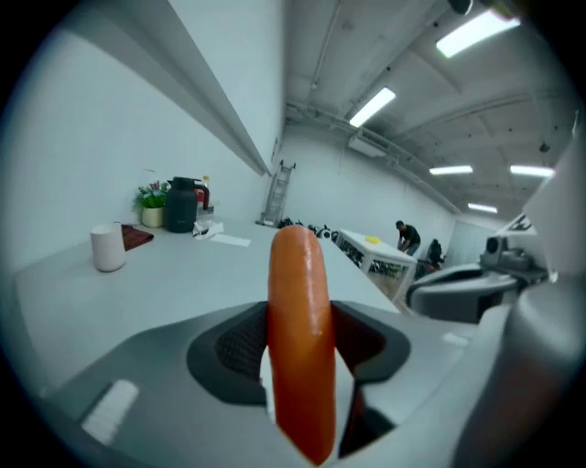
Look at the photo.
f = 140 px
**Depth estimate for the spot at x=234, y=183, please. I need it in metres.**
Approx. 1.43 meters

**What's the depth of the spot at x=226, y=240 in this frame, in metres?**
Approx. 0.52 meters

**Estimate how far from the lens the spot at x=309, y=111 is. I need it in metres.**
Approx. 2.45 meters

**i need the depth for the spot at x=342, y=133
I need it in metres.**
Approx. 3.25 meters

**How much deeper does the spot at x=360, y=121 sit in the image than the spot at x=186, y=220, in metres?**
Approx. 1.51 meters

